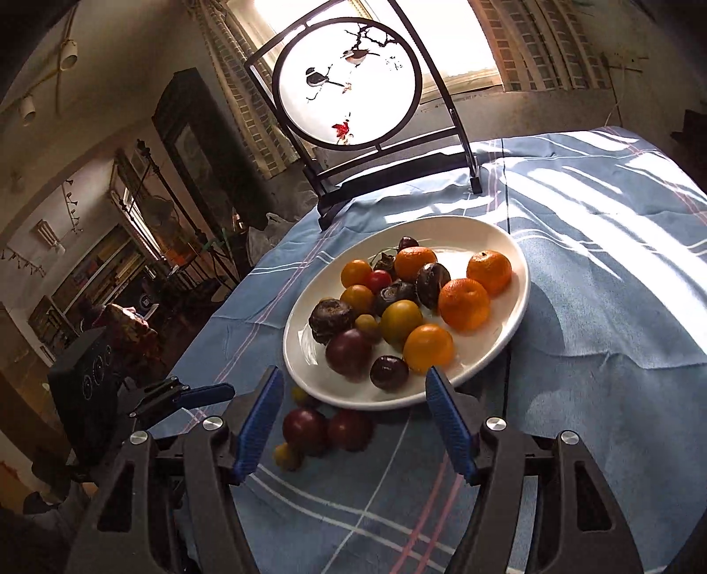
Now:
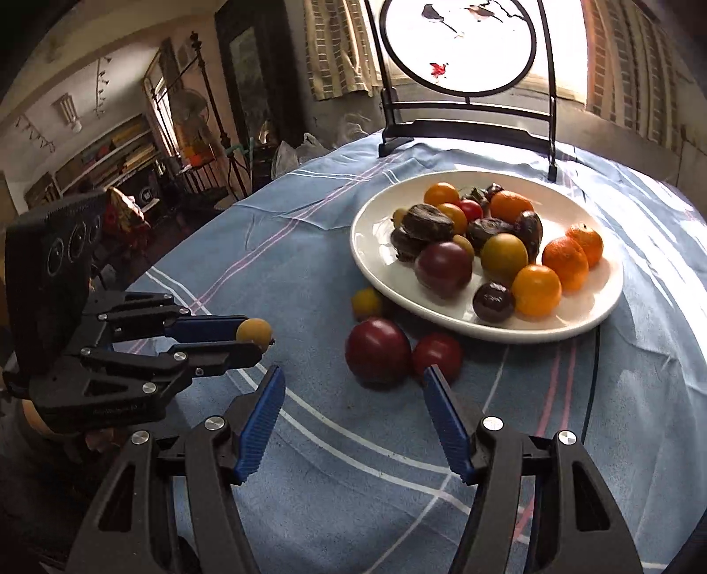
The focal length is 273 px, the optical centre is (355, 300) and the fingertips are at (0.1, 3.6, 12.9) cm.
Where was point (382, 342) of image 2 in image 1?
[303, 426]
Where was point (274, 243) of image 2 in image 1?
[245, 349]
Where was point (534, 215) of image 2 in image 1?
[432, 265]
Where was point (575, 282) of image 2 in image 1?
[474, 321]
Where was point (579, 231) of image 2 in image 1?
[476, 263]
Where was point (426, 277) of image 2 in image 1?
[333, 366]
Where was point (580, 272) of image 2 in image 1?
[477, 310]
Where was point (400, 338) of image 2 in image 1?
[316, 421]
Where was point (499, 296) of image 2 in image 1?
[389, 367]
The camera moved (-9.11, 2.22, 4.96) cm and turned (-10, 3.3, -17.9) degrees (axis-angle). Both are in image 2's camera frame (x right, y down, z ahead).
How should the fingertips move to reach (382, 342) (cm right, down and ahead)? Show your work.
Same point in image 1: (303, 426)
Lens distortion: too large to triangulate
Depth by eye ≈ 15.0 cm
Right of the camera = (x − centre x) × depth ÷ focal length = (382 − 355) × 15.0 ÷ 273 = 1.5 cm
Down from the camera = (y − centre y) × depth ÷ focal length = (342 − 300) × 15.0 ÷ 273 = 2.3 cm
From the fingertips = (right, down, depth) − fingertips = (1.5, 2.3, 15.0) − (0.1, 3.6, 12.9) = (1.4, -1.3, 2.1) cm
Would the fingertips close on that exact spot? no
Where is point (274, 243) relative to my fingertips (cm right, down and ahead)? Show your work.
Same point in image 1: (245, 349)
Lens distortion: too large to triangulate
Depth by eye ≈ 32.2 cm
Right of the camera ≈ -10.0 cm
Down from the camera ≈ -7.2 cm
From the fingertips = (right, down, depth) − fingertips = (-10.0, -7.2, 32.2) − (0.1, 3.6, 12.9) = (-10.1, -10.8, 19.3) cm
Would the fingertips close on that exact spot? no
